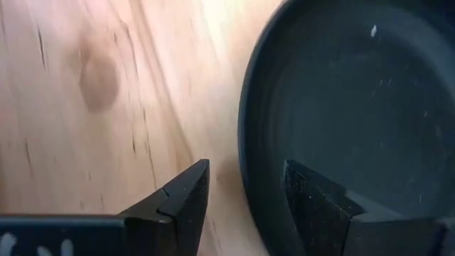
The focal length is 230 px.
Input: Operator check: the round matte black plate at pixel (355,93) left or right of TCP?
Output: Should be right.
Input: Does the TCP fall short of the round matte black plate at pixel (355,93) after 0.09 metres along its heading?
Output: no
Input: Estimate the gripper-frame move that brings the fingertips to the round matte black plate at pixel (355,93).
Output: It's 0.066 metres to the right, 0.029 metres up and 0.041 metres forward.
